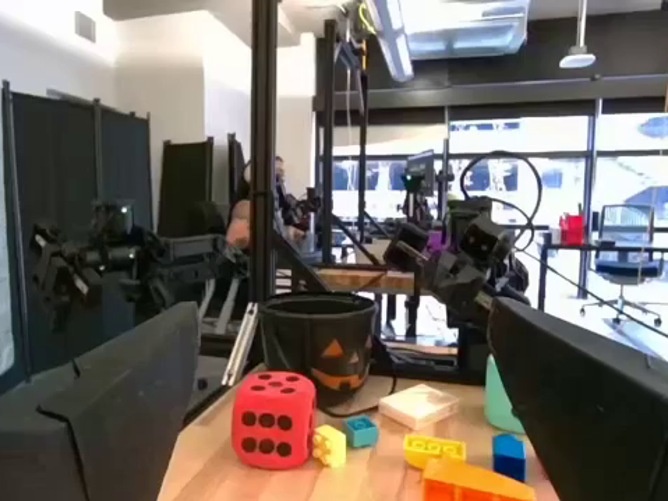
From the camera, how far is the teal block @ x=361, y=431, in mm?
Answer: 522
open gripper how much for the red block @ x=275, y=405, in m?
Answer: 0.086
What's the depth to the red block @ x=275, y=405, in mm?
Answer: 473
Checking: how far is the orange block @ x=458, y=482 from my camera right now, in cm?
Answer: 40.9
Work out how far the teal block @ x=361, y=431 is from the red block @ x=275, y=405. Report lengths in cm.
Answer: 11.8
